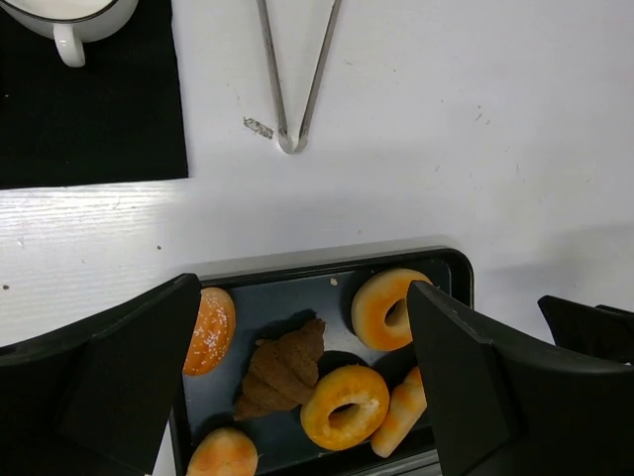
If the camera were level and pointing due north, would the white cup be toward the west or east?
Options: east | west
west
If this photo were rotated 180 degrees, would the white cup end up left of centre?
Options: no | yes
no
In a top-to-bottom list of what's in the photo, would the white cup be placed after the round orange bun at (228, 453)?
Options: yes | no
no
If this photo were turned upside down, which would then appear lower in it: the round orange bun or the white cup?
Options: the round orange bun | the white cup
the white cup
